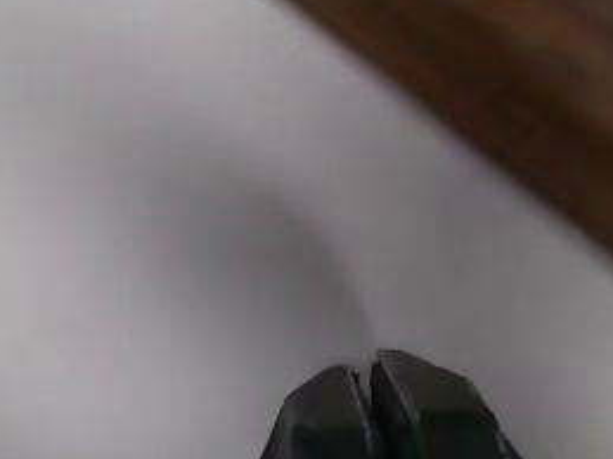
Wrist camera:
Depth to pixel (514, 244), please. Use centimetres. Leave out the unit. -> 11.9
What distance separates pixel (247, 344) from the camera, in centimetres? Leave out the unit. -> 10.7
Pixel (422, 228) is how far from the camera, in centimetres? Leave out the unit. -> 11.7
How far is pixel (434, 429) from me, looking through this camera, in centimetres? Leave out the unit. -> 7.2
i need the depth for pixel (31, 453)
Use centimetres. Leave out the unit. -> 9.7
Let me know the depth of pixel (346, 31). Use centimetres. Leave out the unit. -> 12.5
is the camera less than 5.4 centimetres away from pixel (334, 13)
Reply YES or NO. -> NO
Give an estimate of the distance between pixel (247, 344) and pixel (346, 31). Use centimetres. Leave out the unit. -> 4.5
